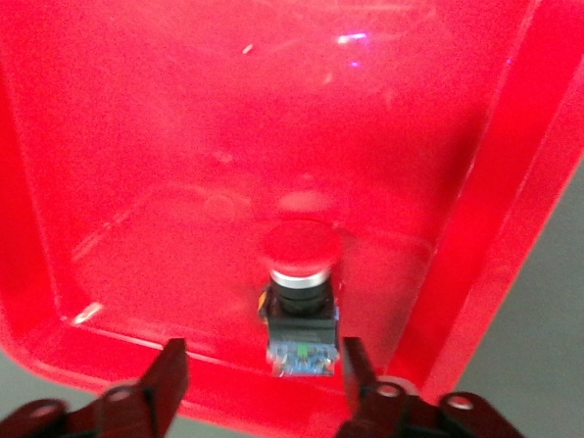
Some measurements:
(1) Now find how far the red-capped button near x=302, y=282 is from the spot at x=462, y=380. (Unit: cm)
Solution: around 12.8 cm
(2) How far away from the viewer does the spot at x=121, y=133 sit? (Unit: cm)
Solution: around 18.4 cm
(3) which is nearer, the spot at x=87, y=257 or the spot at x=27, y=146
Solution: the spot at x=27, y=146
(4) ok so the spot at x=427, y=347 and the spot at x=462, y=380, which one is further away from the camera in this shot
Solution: the spot at x=462, y=380
